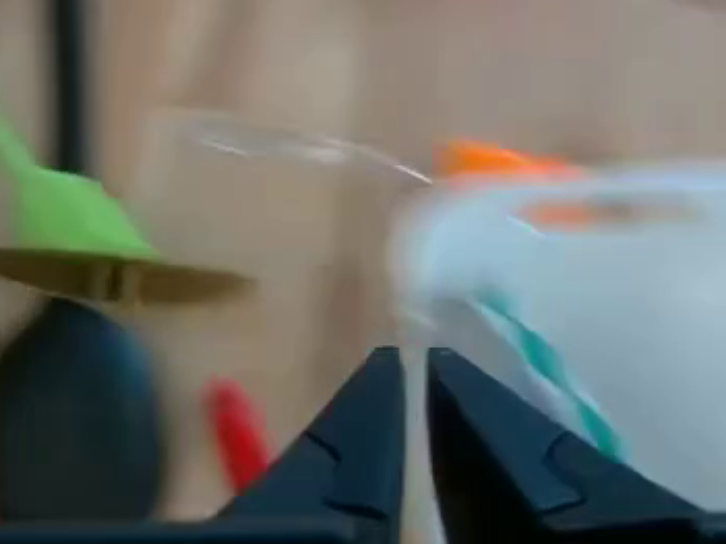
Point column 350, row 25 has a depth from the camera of 32.4 centimetres.
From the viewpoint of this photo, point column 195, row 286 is 28.2 centimetres away.
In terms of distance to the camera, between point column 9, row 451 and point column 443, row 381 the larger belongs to point column 9, row 451.
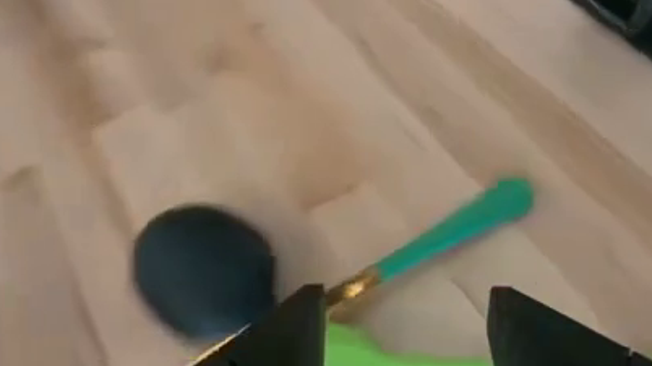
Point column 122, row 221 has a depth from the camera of 32.4 centimetres.
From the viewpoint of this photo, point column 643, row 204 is 27.0 centimetres away.
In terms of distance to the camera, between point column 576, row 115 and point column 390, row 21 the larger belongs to point column 390, row 21.
